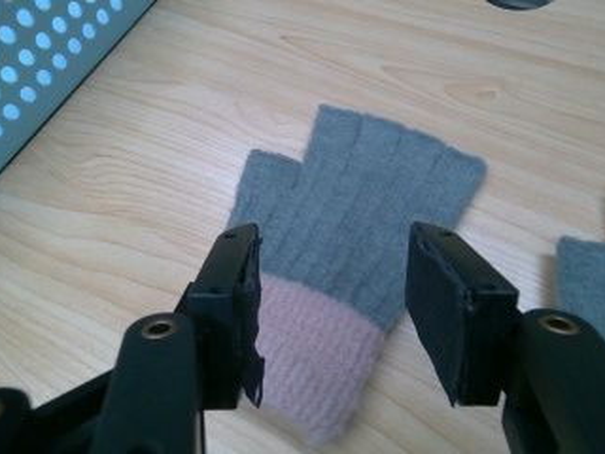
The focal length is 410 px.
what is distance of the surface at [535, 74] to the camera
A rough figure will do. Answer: around 23 centimeters
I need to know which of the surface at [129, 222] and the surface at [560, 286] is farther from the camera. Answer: the surface at [129, 222]
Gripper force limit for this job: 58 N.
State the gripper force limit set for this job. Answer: 58 N
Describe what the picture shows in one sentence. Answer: A grey fingerless glove with a pink cuff lies on a light wood-grain surface beyond two black gripper fingers, with part of a perforated blue-grey object at the upper left and another grey knitted item at the right edge.
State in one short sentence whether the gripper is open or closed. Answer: The gripper is open.
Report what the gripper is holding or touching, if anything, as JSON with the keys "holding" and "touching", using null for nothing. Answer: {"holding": null, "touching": null}
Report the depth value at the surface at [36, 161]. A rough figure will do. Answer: around 25 centimeters
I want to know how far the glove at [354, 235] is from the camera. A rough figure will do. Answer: around 20 centimeters
